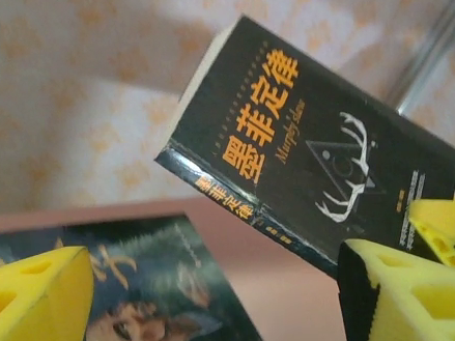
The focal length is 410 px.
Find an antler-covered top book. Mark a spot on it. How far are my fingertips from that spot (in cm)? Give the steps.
Where the fingertips would meet: at (218, 261), depth ≈ 9.4 cm
Antler-covered top book: at (314, 162), depth ≈ 27.2 cm
Ahead = object depth - fingertip depth = 27.2 - 9.4 = 17.8 cm
Right of the fingertips ≈ 6.6 cm
Down from the fingertips ≈ 0.0 cm
Straight-line distance = sqrt(ahead^2 + right^2 + down^2) = sqrt(17.8^2 + 6.6^2 + 0.0^2) = 19.0 cm
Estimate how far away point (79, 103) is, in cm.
54.5
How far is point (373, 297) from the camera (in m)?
0.072
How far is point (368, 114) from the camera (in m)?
0.308
